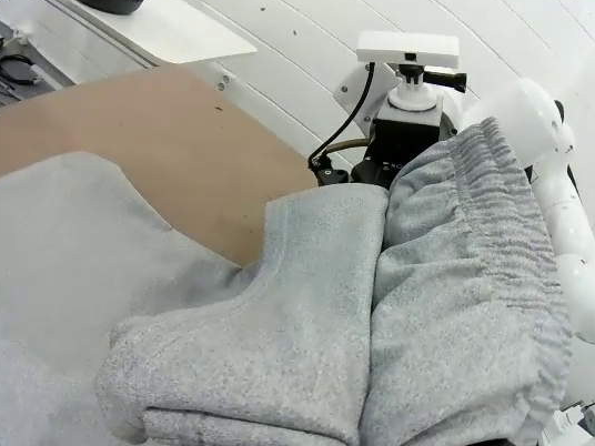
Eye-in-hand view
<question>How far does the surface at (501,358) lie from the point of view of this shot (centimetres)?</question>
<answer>Roughly 9.4 cm.</answer>
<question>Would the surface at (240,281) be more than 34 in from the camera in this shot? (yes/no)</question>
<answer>No.</answer>
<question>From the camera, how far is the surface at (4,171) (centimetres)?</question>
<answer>Roughly 30.5 cm.</answer>
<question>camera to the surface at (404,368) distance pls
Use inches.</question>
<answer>Roughly 3.9 in.</answer>
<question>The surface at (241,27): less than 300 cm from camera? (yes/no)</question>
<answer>Yes.</answer>
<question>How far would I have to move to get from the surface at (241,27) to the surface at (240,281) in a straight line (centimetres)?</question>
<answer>Roughly 137.9 cm.</answer>
